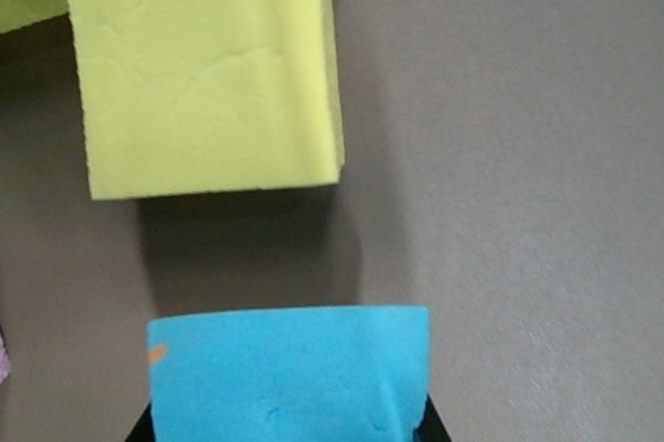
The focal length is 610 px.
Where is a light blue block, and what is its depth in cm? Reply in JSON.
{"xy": [288, 409], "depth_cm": 12.7}
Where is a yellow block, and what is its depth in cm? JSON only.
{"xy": [207, 65], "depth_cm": 14.6}
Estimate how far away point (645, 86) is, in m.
0.20
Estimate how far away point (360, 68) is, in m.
0.20
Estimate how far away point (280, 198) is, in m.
0.21
